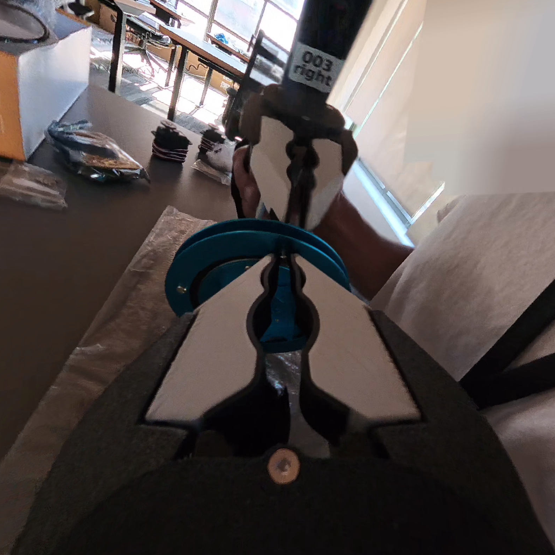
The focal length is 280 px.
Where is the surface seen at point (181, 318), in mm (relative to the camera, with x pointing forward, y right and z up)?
(93, -31, -13)

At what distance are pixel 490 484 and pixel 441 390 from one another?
0.066ft

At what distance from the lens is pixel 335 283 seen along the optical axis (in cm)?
10.8

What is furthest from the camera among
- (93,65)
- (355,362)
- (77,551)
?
(93,65)

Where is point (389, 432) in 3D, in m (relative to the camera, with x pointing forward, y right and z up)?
(0.060, 0.024, -0.033)

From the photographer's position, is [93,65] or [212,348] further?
[93,65]

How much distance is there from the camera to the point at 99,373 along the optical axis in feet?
0.567

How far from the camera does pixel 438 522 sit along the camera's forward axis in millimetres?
43

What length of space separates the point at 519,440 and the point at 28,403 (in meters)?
0.266

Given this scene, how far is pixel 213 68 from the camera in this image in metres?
2.097

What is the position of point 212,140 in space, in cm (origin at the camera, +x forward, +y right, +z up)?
(49.0, -10.8, 23.2)

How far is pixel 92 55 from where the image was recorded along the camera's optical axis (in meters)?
3.170

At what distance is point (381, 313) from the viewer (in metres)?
0.093

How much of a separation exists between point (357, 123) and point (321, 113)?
484.8cm

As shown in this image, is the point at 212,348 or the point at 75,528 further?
the point at 212,348

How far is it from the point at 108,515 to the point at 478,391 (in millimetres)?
214

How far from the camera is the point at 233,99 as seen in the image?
2.045 meters

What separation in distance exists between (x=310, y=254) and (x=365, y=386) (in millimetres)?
91

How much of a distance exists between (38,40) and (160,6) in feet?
12.118

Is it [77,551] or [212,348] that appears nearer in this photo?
[77,551]

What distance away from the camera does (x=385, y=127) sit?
139.81 inches

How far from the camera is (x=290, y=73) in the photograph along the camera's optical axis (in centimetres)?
23.7

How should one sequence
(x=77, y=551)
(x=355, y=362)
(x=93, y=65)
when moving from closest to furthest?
1. (x=77, y=551)
2. (x=355, y=362)
3. (x=93, y=65)
